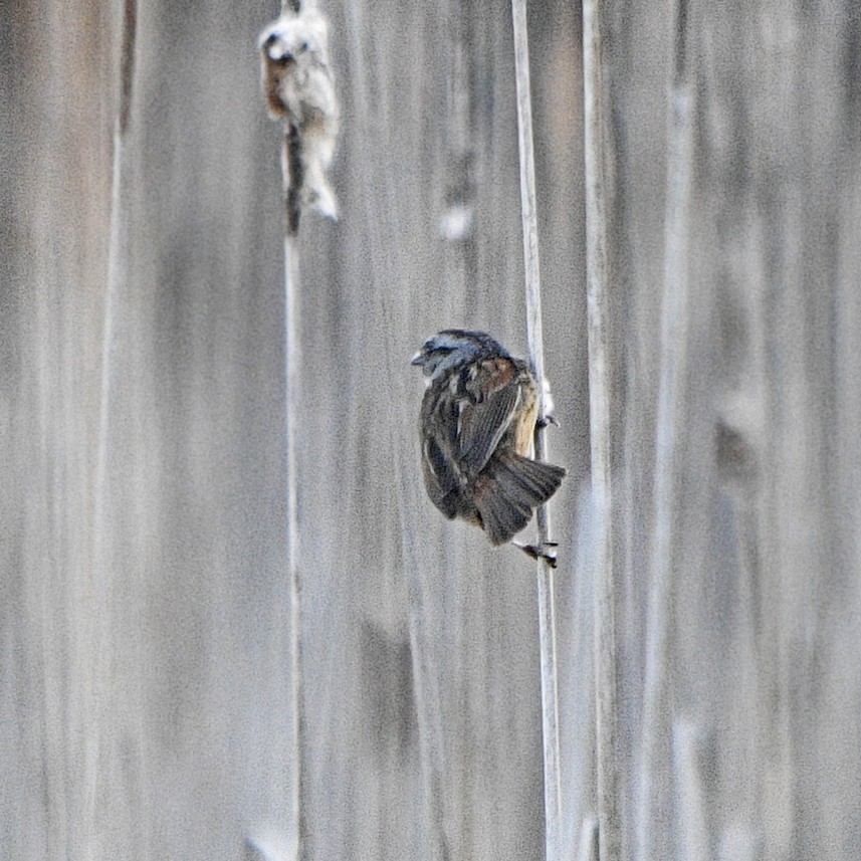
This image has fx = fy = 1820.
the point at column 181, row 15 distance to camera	0.927 meters.
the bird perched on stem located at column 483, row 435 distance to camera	0.807 meters.
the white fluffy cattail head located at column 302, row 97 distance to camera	0.890 meters.
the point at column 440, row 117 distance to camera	0.921 meters.
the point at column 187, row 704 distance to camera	0.932 meters.
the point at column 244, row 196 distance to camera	0.927 meters.
